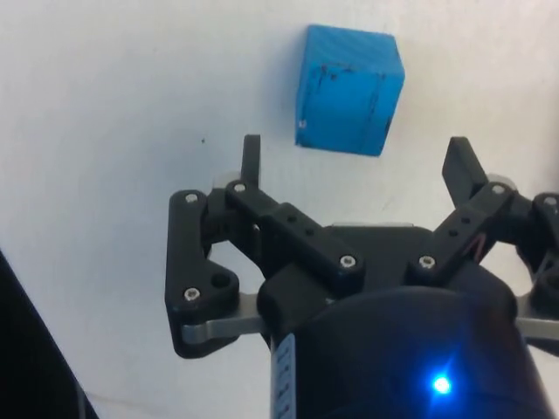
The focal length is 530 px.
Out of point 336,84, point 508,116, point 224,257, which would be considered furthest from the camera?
point 224,257

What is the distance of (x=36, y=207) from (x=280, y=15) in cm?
23.2

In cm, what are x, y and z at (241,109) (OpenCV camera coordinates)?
(-2.5, -6.9, 33.7)

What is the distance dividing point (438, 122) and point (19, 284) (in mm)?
363

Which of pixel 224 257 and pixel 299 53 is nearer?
pixel 299 53

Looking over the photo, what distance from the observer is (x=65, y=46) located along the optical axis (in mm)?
313

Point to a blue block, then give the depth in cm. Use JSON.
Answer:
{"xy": [349, 88], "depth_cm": 24.7}

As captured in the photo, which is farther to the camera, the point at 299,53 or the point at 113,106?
the point at 113,106

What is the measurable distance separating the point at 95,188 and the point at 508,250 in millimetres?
313

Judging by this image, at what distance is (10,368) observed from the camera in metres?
0.541

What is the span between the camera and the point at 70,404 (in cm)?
56.7

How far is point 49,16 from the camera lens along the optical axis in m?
0.302

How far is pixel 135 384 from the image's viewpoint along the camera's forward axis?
21.74 inches

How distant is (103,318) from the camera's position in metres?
0.481

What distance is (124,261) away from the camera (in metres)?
0.431

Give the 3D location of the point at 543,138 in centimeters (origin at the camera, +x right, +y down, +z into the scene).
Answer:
(16.9, -5.2, 34.5)

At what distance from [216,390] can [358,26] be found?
1.313 ft

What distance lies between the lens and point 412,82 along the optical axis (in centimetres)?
32.2
